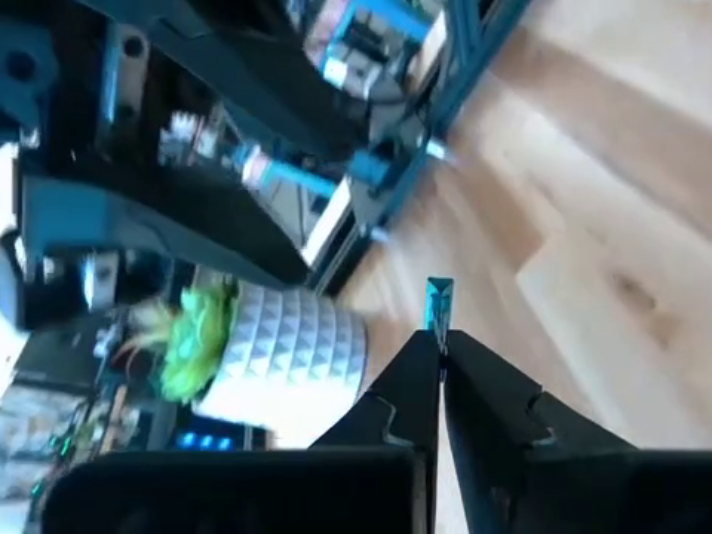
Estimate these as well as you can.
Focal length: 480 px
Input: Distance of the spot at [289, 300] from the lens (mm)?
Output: About 444 mm
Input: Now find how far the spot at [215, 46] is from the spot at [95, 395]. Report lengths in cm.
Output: About 404.7 cm
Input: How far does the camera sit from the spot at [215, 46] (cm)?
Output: About 12.2 cm
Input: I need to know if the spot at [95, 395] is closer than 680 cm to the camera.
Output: Yep
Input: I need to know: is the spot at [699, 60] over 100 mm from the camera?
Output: Yep
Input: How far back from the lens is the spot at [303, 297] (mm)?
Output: About 461 mm
